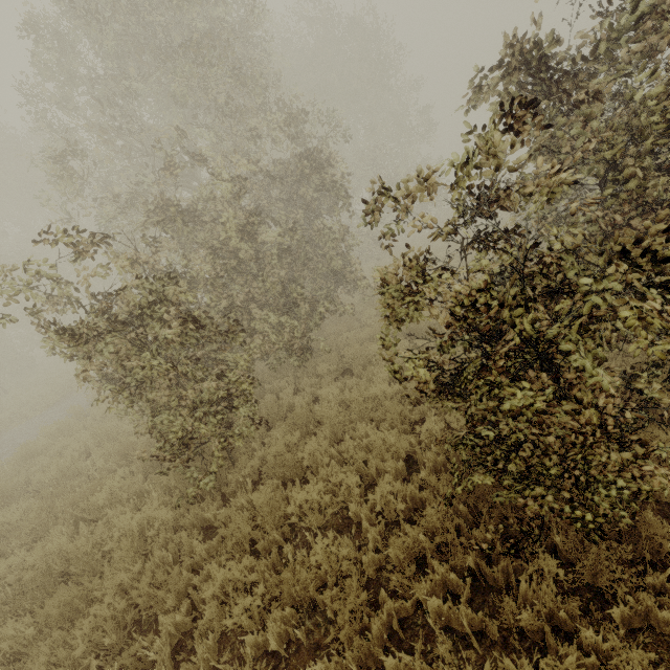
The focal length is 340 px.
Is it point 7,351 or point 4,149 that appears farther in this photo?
point 4,149

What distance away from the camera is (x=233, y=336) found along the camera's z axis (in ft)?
18.1

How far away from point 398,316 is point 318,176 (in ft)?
24.9

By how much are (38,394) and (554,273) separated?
63.2 ft

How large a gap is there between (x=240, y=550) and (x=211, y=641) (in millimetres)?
1061

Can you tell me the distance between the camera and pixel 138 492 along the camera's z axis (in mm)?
6195

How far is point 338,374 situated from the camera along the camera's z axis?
8.70 m

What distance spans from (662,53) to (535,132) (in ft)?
7.10

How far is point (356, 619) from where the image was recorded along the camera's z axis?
329cm

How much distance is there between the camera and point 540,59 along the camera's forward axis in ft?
10.5

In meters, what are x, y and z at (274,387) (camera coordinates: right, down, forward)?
(-1.52, 1.34, 8.48)

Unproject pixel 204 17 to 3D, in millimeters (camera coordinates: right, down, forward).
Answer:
(-3462, -8440, 8898)

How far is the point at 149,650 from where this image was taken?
3629 mm

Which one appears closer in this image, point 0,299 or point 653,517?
point 653,517

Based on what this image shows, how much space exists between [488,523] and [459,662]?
50.5 inches

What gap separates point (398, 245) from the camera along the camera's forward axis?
22531 mm

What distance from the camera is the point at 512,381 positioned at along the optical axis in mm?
2043

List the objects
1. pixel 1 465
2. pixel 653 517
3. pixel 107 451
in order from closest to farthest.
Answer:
pixel 653 517 → pixel 107 451 → pixel 1 465

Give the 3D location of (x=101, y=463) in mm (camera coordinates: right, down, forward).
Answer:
(-5211, 2856, 7461)

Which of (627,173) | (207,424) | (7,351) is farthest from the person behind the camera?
(7,351)

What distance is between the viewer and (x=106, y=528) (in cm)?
550

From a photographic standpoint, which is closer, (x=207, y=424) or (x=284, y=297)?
(x=207, y=424)

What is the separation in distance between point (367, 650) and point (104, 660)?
120 inches
